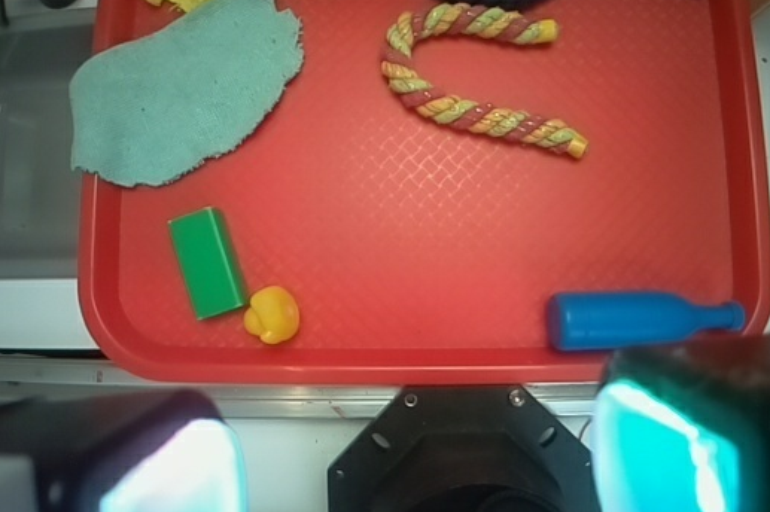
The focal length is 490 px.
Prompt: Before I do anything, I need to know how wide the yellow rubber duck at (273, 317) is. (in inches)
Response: about 1.2 in

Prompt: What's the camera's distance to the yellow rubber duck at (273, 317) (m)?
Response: about 0.277 m

